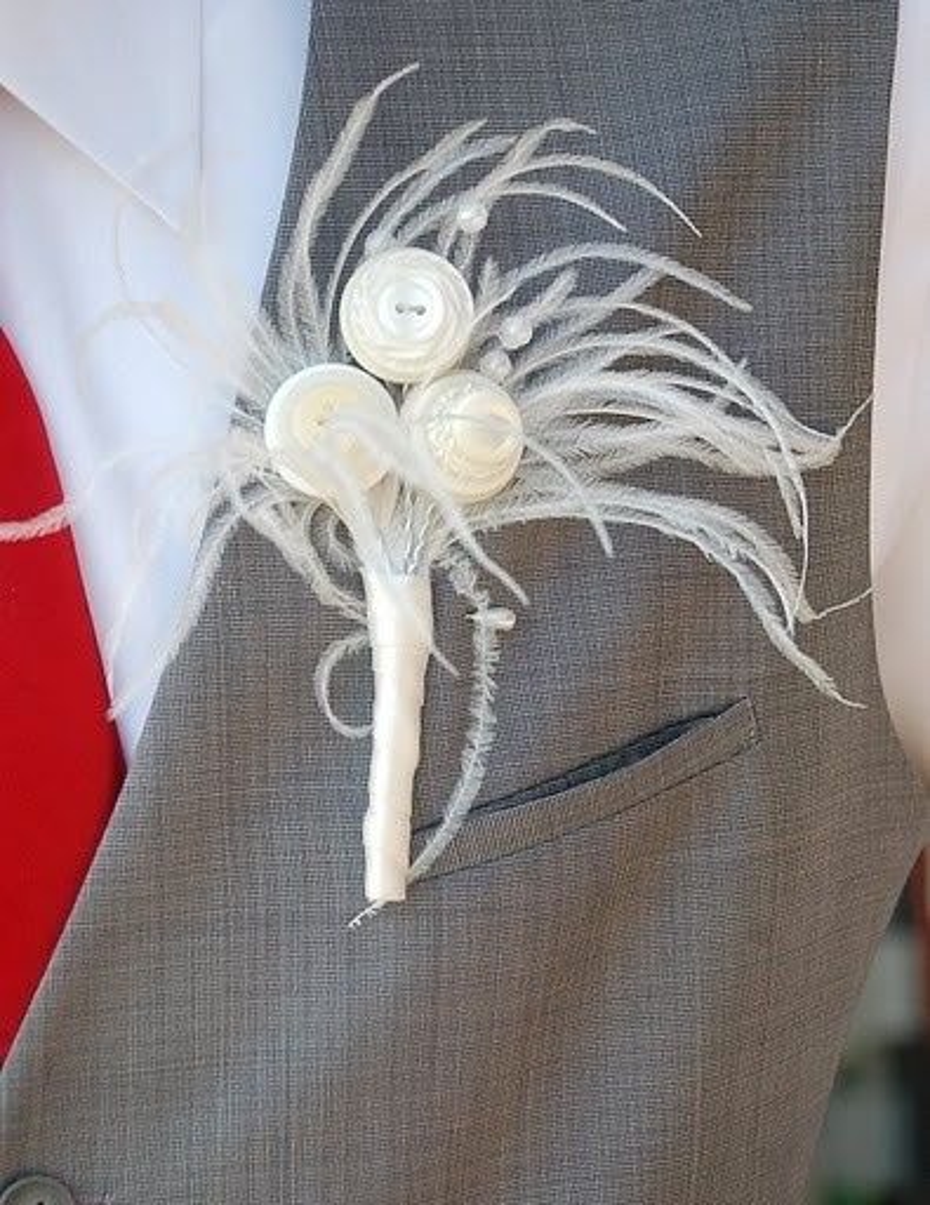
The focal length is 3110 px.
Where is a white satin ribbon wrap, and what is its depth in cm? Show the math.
Position in the image: (394, 723)
Edges: (384, 902), (403, 575)
Span in pixels = √((403 - 384)² + (902 - 575)²) = 328 px
Actual span ≈ 7.9 cm
Depth = focal length · actual span / span in pixels = 3110 · 7.9 / 328 = 74.9 cm
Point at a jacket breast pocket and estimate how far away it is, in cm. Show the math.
Position in the image: (599, 787)
Edges: (424, 874), (754, 718)
Span in pixels = √((754 - 424)² + (874 - 718)²) = 365 px
Actual span ≈ 9.0 cm
Depth = focal length · actual span / span in pixels = 3110 · 9.0 / 365 = 76.7 cm
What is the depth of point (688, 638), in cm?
77.4
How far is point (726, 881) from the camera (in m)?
0.783
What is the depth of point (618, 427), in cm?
76.9
